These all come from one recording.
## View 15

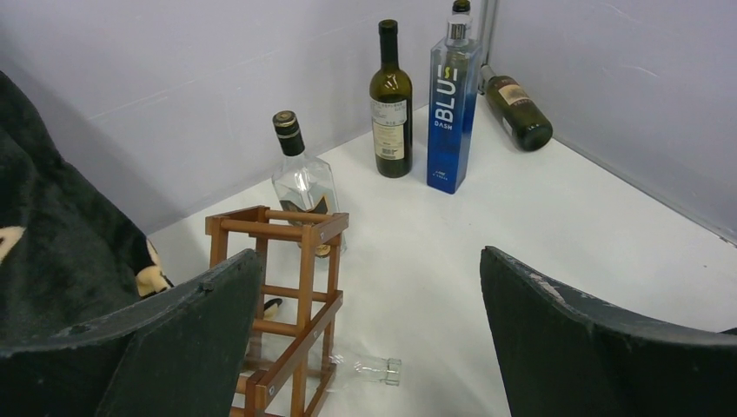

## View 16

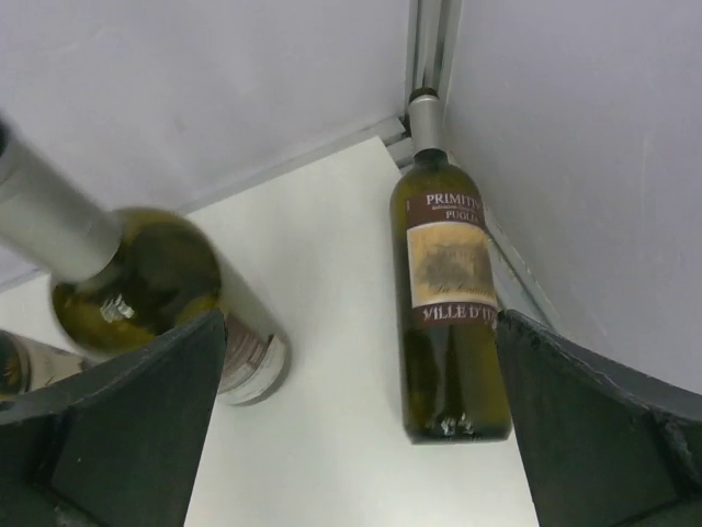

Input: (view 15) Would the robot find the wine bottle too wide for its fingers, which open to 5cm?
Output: Yes
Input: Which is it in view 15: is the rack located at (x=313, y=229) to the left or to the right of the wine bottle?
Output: Left
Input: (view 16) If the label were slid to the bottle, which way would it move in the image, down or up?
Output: Down
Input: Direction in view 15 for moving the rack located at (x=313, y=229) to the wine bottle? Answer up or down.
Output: Up
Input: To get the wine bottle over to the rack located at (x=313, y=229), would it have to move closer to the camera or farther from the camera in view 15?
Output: Closer
